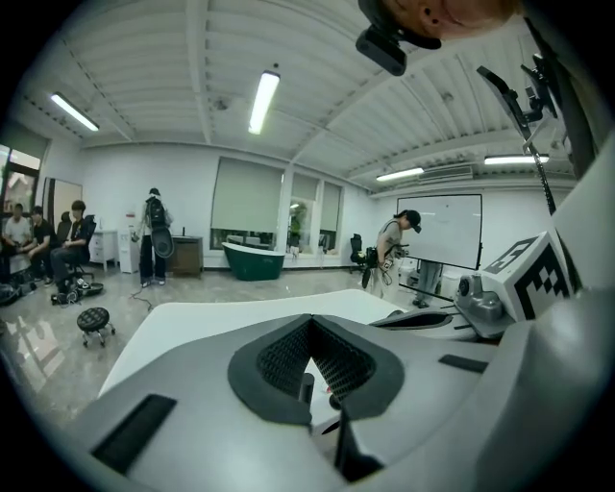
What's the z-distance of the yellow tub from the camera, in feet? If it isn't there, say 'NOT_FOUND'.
NOT_FOUND
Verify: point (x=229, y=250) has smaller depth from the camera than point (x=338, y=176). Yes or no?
Yes.
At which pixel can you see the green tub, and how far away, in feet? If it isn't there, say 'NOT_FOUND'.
(x=255, y=259), 8.4 feet
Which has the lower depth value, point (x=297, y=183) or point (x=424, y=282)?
Point (x=424, y=282).
